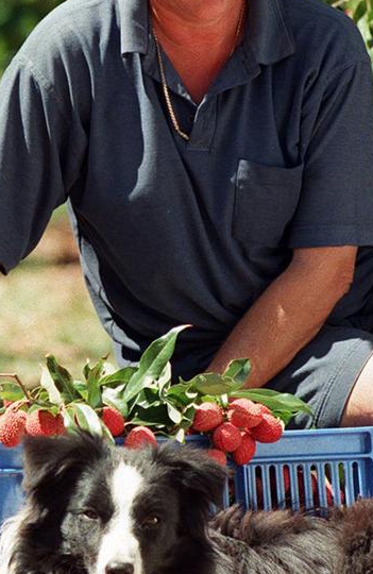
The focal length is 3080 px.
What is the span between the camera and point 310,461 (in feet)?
20.1

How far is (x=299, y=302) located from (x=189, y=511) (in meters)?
1.35

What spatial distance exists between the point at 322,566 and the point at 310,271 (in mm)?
1050

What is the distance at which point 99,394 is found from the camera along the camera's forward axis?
5747 mm

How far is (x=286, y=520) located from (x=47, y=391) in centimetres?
54

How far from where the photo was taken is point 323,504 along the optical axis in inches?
246

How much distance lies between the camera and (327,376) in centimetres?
648

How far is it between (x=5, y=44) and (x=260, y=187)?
35.3 feet

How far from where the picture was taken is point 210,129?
669 cm

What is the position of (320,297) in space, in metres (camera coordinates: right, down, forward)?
(0.29, 0.02, 6.64)

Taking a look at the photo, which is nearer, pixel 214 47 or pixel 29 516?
pixel 29 516

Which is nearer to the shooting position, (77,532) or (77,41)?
(77,532)

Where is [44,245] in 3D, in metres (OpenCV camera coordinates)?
(-1.35, -0.40, 29.28)

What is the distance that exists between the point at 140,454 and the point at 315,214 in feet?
5.01

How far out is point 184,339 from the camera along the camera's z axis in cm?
686

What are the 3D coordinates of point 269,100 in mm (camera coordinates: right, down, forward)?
(182, -410, 6764)

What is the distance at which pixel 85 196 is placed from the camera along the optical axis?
679 centimetres

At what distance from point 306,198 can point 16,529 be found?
1655 mm

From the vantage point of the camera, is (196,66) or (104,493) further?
(196,66)

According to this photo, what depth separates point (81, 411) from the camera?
5.53 m

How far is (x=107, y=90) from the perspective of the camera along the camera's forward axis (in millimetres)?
6661
